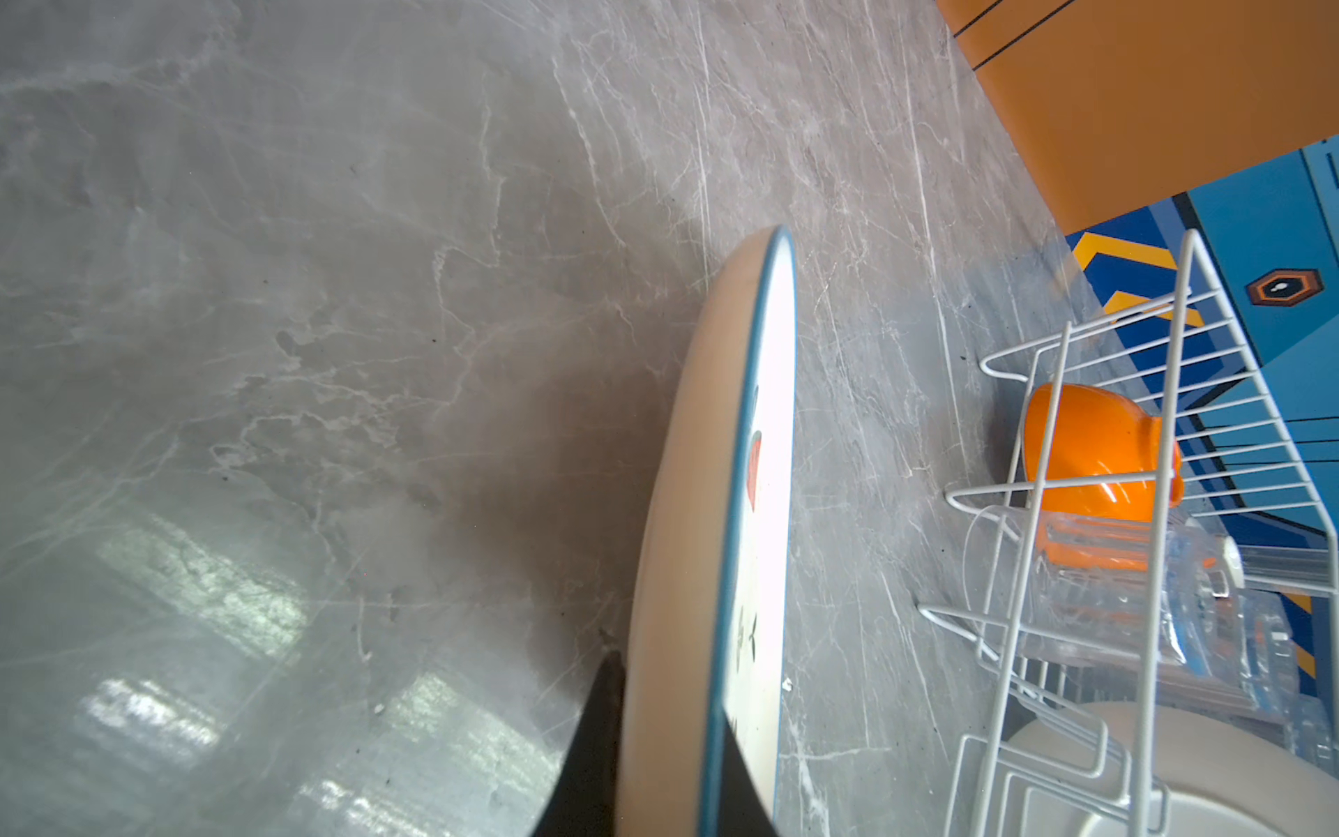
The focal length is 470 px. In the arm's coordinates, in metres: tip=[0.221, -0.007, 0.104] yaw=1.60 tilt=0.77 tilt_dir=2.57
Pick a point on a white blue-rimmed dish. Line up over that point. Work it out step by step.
White blue-rimmed dish: at (671, 739)
Spot straight below the gripper: (524, 590)
Error right in the picture ≈ -0.012 m, ignoring height (the point only appears right of the landing spot because of the viewpoint)
Error up in the picture ≈ 0.004 m
Picture right, in the arm's axes = (cos(yaw), sin(yaw)) = (cos(1.60), sin(1.60)) = (-0.029, 1.000)
Picture up, in the arm's axes = (-sin(yaw), cos(yaw)) = (-1.000, -0.029)
Move = error right · picture right + error up · picture up = -0.012 · (-0.029, 1.000) + 0.004 · (-1.000, -0.029) = (-0.004, -0.012) m
New position = tip + move = (0.221, -0.007) + (-0.004, -0.012) = (0.217, -0.019) m
Distance to move = √((-0.004)² + (-0.012)²) = 0.013 m
Already lined up (within 0.02 m)? 0.013 < 0.02, so yes
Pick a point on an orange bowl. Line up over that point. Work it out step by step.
Orange bowl: at (1109, 434)
Spot straight below the gripper: (524, 590)
Error right in the picture ≈ 0.358 m
Error up in the picture ≈ 0.065 m
Picture right, in the arm's axes = (cos(yaw), sin(yaw)) = (cos(1.60), sin(1.60)) = (-0.029, 1.000)
Picture up, in the arm's axes = (-sin(yaw), cos(yaw)) = (-1.000, -0.029)
Move = error right · picture right + error up · picture up = 0.358 · (-0.029, 1.000) + 0.065 · (-1.000, -0.029) = (-0.075, 0.356) m
New position = tip + move = (0.221, -0.007) + (-0.075, 0.356) = (0.146, 0.349) m
Distance to move = √((-0.075)² + 0.356²) = 0.364 m
Already lined up (within 0.02 m)? 0.364 ≥ 0.02, so no
